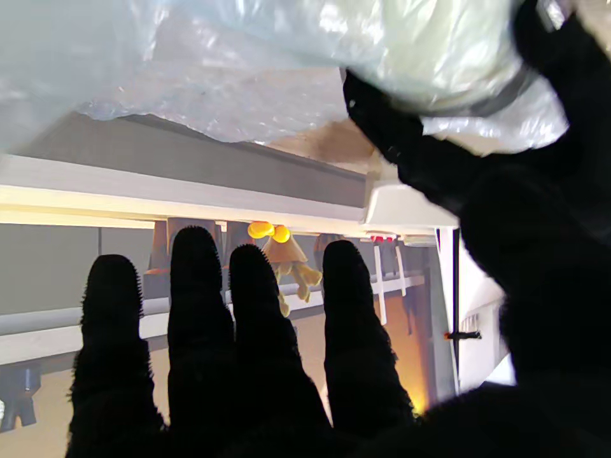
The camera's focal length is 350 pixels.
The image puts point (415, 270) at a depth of 105.3 cm.
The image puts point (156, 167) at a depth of 44.1 cm.
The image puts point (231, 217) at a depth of 52.5 cm.
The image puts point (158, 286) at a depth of 42.0 cm.
